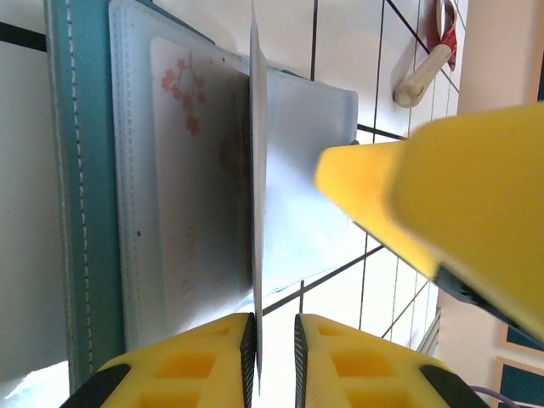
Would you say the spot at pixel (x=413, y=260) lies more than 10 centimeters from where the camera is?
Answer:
yep
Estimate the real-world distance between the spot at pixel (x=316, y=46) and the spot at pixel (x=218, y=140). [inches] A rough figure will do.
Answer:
4
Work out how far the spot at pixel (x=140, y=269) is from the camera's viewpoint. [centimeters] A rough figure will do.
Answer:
9
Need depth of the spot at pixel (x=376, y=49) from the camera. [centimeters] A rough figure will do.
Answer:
25
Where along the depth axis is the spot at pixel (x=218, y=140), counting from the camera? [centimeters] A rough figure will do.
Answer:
11
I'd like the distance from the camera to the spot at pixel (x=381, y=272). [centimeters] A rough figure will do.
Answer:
31
